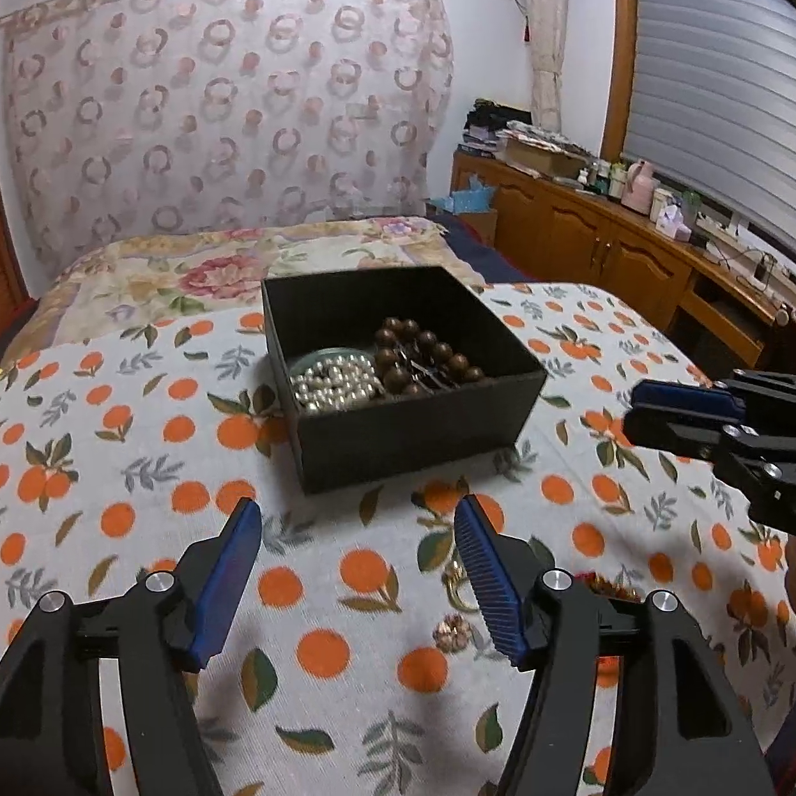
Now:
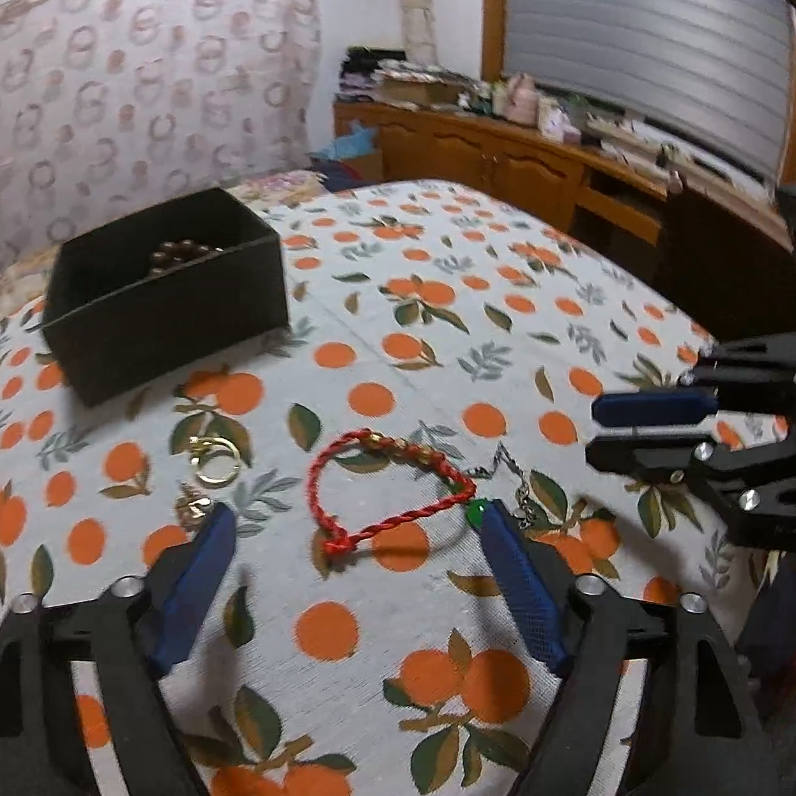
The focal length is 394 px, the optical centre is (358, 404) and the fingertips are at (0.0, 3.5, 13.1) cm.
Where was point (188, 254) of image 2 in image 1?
[415, 339]
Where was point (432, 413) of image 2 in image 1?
[629, 558]
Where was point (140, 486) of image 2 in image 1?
[389, 602]
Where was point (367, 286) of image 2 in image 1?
[570, 414]
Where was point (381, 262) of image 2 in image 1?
[576, 387]
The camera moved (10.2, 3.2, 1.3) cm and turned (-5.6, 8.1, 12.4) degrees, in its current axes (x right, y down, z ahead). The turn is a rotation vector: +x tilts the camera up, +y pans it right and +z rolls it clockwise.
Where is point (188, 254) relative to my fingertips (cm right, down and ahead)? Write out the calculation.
In image 1: (415, 339)
Lens distortion: too large to triangulate
Depth ≈ 23.3 cm
Right of the camera ≈ -11.4 cm
Down from the camera ≈ -10.1 cm
From the fingertips = (right, down, depth) - fingertips = (-11.4, -10.1, 23.3) - (0.0, 3.5, 13.1) = (-11.4, -13.6, 10.2) cm
Between the fingers? no
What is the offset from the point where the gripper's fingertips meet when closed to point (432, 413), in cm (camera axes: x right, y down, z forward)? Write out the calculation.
In image 1: (629, 558)
Lens distortion: too large to triangulate
Depth ≈ 17.8 cm
Right of the camera = (x - centre x) × depth / focal length = (432 - 358) × 17.8 / 394 = 3.3 cm
Down from the camera = (y - centre y) × depth / focal length = (413 - 404) × 17.8 / 394 = 0.4 cm
From the fingertips = (right, down, depth) - fingertips = (3.3, 0.4, 17.8) - (0.0, 3.5, 13.1) = (3.3, -3.1, 4.7) cm
Between the fingers? no
